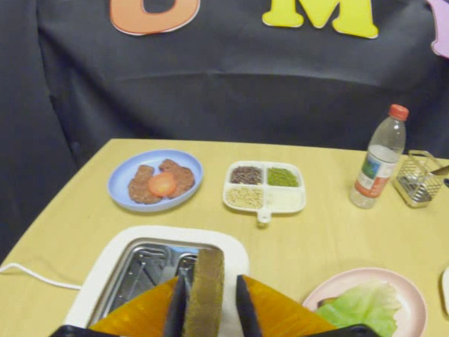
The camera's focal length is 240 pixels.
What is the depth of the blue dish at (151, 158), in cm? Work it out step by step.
Physical size ≈ 20.3 cm
Opposite edges: (108, 190), (202, 171)
Size in the image = sqrt((202 - 108)^2 + (190 - 171)^2) = 96 px
Distance from the camera = focal length * physical size / size in the image = 240 * 20.3 / 96 = 50.8 cm
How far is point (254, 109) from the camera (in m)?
0.69
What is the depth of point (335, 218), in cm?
40.9
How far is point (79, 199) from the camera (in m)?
0.47
